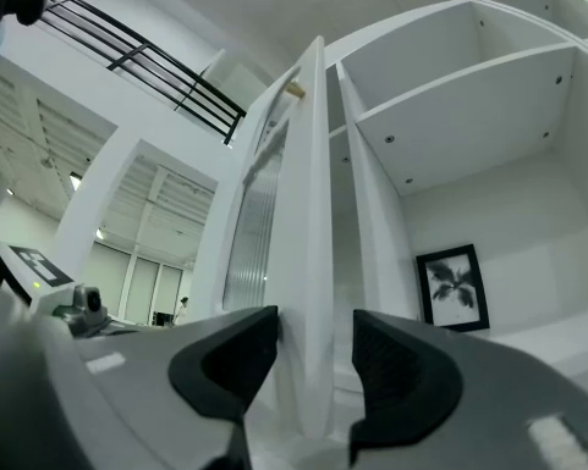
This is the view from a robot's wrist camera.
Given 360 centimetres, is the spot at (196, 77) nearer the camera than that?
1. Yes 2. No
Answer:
1. Yes
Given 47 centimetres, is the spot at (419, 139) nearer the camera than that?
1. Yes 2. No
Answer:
1. Yes
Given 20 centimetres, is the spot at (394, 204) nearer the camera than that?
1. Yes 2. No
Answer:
2. No
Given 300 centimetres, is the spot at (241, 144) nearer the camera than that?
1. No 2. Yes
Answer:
2. Yes
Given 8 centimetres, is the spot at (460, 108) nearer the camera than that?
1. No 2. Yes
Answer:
1. No
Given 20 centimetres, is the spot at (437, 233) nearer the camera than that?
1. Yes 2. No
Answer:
2. No
